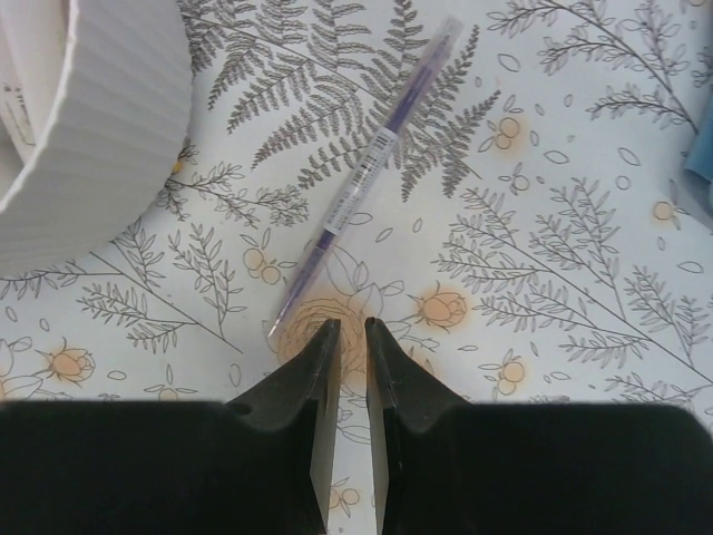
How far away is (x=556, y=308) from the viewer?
197 millimetres

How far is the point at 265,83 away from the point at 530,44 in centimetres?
11.3

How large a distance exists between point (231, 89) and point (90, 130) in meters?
0.090

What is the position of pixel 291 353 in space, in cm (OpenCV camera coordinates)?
(-3.0, 3.7, 20.0)

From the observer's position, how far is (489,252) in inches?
7.65

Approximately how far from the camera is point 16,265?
13.0 centimetres

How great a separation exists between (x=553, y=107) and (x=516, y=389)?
0.126m

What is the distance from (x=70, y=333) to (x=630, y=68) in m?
0.273

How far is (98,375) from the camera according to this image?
20.1 centimetres

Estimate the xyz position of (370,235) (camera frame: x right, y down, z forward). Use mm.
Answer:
(6, -16, 193)

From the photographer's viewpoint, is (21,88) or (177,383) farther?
(177,383)

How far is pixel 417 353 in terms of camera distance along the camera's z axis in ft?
0.656

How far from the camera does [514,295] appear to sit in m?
0.197

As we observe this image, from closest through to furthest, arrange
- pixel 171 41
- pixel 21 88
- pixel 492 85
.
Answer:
pixel 21 88 → pixel 171 41 → pixel 492 85

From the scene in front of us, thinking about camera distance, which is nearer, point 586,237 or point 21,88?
point 21,88

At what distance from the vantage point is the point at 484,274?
195 millimetres

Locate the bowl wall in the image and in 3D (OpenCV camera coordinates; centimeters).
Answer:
[100, 123], at (-6.5, -3.8, 11.0)

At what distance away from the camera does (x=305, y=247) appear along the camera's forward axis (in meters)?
0.194

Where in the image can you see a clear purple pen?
(368, 178)
